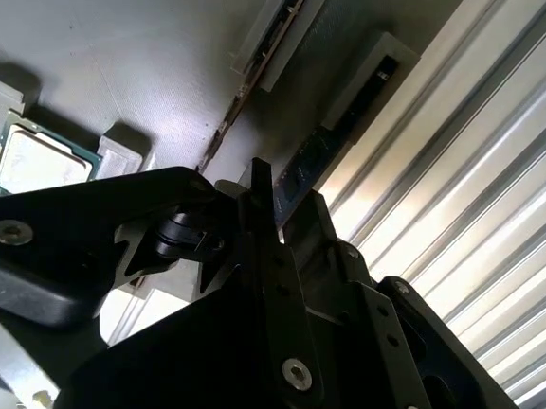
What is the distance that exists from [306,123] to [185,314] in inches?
4.03

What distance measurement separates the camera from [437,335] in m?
0.10

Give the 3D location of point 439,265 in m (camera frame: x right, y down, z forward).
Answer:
(0.088, 0.032, 0.199)

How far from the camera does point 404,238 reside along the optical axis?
19.0cm

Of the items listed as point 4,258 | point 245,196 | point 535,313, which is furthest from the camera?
point 535,313

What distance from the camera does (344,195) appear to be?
0.18 metres

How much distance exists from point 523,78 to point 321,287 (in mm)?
121

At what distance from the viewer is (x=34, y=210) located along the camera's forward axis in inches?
2.90

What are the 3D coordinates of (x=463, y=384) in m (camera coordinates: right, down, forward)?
(0.044, 0.042, 0.087)

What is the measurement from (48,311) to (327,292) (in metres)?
0.07

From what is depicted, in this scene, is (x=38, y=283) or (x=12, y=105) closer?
(x=38, y=283)

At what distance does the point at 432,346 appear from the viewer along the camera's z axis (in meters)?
0.10

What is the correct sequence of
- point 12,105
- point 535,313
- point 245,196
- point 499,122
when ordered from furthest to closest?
point 535,313 → point 499,122 → point 12,105 → point 245,196

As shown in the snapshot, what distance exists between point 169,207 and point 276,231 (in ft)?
0.10

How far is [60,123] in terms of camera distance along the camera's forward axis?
0.15 metres

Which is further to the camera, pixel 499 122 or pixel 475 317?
pixel 475 317

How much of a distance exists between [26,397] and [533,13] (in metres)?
0.19

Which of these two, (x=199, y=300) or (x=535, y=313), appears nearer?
(x=199, y=300)

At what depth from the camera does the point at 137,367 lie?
0.195 ft

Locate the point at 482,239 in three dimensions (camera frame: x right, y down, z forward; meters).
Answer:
(0.106, 0.018, 0.191)

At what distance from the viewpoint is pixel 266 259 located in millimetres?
88

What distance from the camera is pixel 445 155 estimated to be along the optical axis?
0.551ft

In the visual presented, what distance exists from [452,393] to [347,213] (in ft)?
0.34
